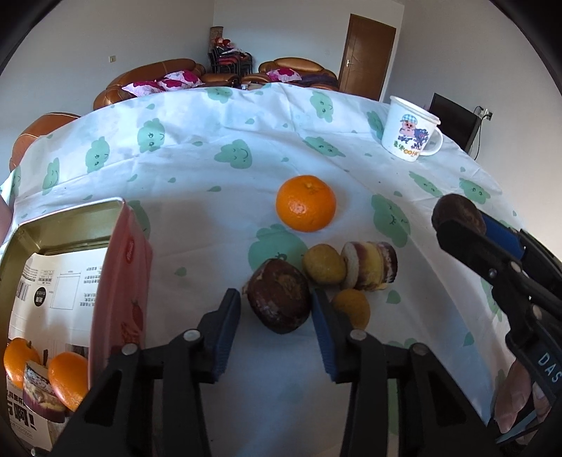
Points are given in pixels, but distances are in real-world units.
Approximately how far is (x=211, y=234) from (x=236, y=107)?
0.23 metres

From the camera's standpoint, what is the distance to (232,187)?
19.7 cm

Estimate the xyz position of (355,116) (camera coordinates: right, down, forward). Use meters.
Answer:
(0.150, -0.233, 0.334)

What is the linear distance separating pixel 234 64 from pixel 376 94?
8.879ft

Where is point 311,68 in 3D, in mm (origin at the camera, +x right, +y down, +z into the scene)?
(616, -2905, 2735)

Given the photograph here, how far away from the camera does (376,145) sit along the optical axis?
32.8 centimetres

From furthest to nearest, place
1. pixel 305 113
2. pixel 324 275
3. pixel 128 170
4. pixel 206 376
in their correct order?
pixel 305 113
pixel 128 170
pixel 324 275
pixel 206 376

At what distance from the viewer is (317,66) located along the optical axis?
2.73 metres

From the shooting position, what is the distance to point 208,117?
0.27m

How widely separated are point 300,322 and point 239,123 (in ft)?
0.95

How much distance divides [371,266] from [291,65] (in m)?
3.97

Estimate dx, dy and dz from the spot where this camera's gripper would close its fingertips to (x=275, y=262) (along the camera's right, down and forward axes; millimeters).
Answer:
(1, -23, -12)

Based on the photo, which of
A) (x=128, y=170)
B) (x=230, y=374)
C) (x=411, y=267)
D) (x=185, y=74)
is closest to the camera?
(x=230, y=374)

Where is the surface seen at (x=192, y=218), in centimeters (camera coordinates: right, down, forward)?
(-6.7, -1.8, 16.7)

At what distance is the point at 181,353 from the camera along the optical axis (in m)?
0.07

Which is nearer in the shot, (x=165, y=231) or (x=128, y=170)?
(x=165, y=231)

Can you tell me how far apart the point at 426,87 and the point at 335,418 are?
3.40m

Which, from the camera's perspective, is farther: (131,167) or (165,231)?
(131,167)

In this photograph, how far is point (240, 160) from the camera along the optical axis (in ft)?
0.77

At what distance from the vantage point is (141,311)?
0.11 meters

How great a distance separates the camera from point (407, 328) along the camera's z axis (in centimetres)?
12.1

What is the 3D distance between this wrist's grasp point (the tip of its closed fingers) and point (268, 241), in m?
0.04

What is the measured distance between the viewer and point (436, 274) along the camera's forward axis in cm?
15.1

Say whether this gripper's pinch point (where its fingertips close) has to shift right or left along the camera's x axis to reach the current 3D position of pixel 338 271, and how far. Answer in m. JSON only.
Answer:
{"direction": "right", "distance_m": 0.038}

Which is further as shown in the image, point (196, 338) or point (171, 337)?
point (171, 337)

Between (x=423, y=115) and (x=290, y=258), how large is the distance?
1.029ft

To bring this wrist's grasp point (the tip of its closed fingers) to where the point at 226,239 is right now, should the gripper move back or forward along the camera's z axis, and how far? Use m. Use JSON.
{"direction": "forward", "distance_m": 0.026}
